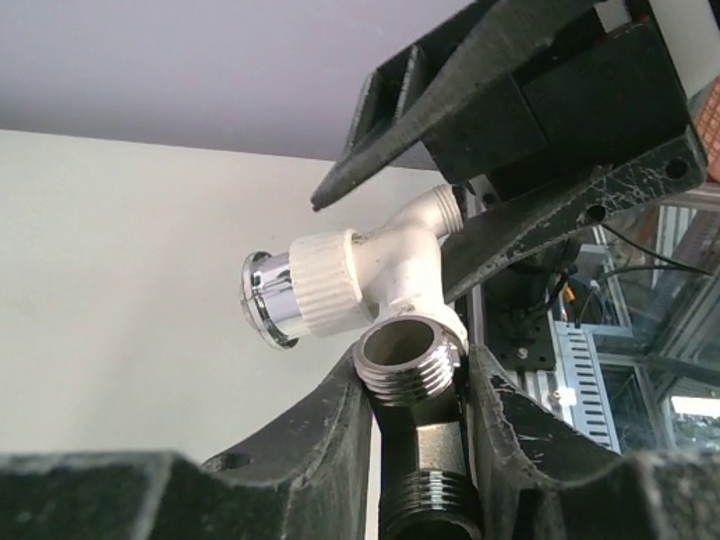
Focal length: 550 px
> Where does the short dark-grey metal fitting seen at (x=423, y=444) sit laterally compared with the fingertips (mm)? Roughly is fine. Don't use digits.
right: one millimetre
